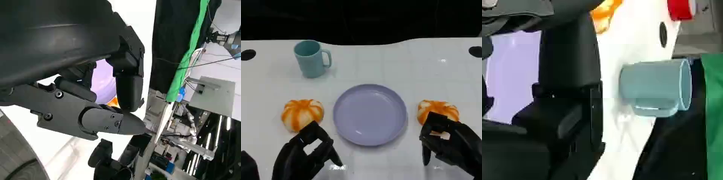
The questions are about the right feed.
Tell me if the mug at pixel (654, 86) is wider than 23 centimetres.
[a] No [b] Yes
Answer:
a
how far away is the mug at pixel (654, 86) from the camera in this shot
[a] 369.6 centimetres [b] 48.1 centimetres [c] 187.3 centimetres [d] 94.9 centimetres
Answer:
b
How far into the scene is the plate at pixel (512, 67), counting from the camera?
[a] 19.1 centimetres [b] 11.9 centimetres [c] 30.7 centimetres [d] 49.5 centimetres
Answer:
c
